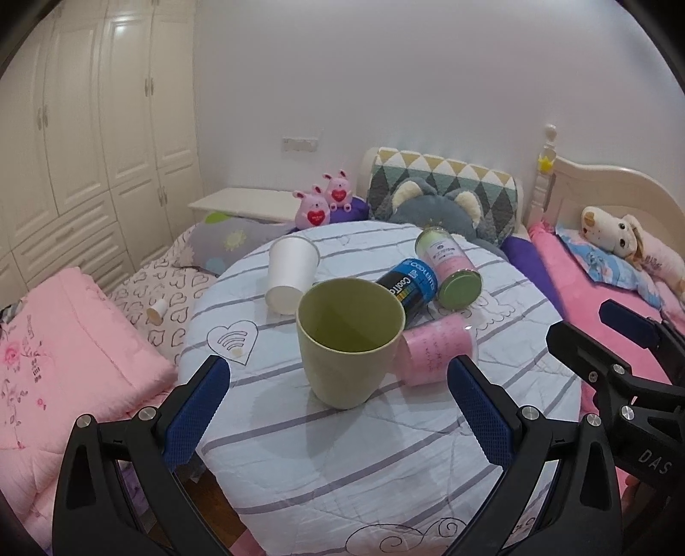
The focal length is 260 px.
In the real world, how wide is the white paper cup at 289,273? about 0.060 metres
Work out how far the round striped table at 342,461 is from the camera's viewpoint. about 0.175 metres
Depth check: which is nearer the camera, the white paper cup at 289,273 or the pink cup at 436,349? the pink cup
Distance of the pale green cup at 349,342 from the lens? about 0.242 metres
